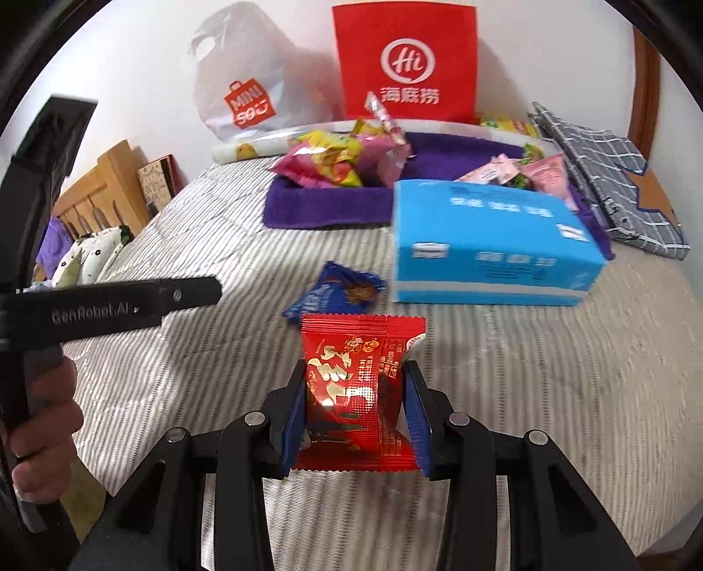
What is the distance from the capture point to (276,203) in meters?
0.25

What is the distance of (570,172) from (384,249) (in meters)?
0.36

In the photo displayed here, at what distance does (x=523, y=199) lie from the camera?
0.17 metres

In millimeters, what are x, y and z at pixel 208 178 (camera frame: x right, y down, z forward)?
(-276, -223, 411)

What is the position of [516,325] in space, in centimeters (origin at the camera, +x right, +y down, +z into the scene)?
(11.3, 1.8, 16.9)

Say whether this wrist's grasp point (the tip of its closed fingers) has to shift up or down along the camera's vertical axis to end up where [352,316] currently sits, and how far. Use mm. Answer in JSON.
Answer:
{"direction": "up", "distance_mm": 29}

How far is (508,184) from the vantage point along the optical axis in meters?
0.25

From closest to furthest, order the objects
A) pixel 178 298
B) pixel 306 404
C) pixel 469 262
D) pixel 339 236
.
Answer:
pixel 306 404
pixel 178 298
pixel 469 262
pixel 339 236

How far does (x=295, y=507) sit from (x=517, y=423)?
0.440 ft

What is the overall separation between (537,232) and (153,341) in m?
0.31

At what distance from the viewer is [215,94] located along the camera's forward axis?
1.130ft

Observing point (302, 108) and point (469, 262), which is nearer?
point (469, 262)

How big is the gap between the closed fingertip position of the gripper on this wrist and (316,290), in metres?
0.08

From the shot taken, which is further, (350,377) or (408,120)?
(408,120)

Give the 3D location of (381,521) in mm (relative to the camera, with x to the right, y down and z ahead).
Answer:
(12, 113, 103)

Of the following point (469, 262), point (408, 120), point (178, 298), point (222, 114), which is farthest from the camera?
point (222, 114)

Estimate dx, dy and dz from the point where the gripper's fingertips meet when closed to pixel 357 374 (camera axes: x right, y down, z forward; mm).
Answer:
(-1, -8, -29)

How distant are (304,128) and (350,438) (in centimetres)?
45.2

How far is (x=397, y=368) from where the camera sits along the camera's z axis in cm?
10.6

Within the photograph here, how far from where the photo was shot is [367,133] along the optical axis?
29.3 centimetres

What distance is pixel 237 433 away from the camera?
68 millimetres

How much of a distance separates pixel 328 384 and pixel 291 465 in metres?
0.04

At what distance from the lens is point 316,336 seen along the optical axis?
0.11 metres

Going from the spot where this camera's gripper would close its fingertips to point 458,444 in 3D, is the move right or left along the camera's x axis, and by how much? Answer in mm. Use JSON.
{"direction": "right", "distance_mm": 29}

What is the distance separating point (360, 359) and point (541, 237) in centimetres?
13.9

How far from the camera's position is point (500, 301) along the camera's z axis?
7.00 inches

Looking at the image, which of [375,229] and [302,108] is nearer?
[375,229]
